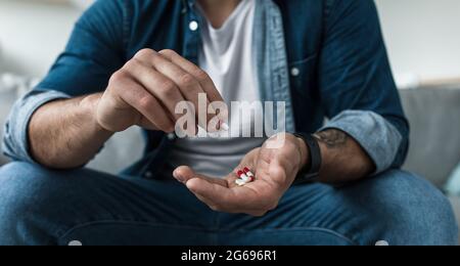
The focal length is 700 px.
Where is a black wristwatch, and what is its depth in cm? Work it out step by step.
Pixel: (313, 158)
Endpoints: (310, 134), (310, 181)
Apparent size = 181 - 134 = 47 px
Real size ≈ 6.0 cm
Distance from the camera = focal length × real size / apparent size = 700 × 6.0 / 47 = 89.4 cm
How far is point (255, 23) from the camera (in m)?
1.107
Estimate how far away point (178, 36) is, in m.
1.109
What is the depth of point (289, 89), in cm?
110.1
